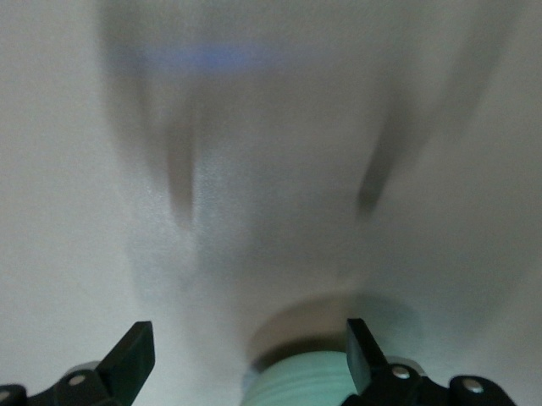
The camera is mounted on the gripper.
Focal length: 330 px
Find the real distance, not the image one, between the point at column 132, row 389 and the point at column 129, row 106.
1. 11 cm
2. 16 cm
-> 1
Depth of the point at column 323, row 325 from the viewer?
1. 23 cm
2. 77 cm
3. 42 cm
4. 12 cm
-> 1
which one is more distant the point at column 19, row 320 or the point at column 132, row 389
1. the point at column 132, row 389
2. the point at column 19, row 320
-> 2
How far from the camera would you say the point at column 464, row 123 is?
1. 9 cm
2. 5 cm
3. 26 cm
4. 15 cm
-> 4
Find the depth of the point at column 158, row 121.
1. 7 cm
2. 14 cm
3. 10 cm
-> 2
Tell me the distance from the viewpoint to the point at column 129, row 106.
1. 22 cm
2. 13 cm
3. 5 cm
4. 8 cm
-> 2
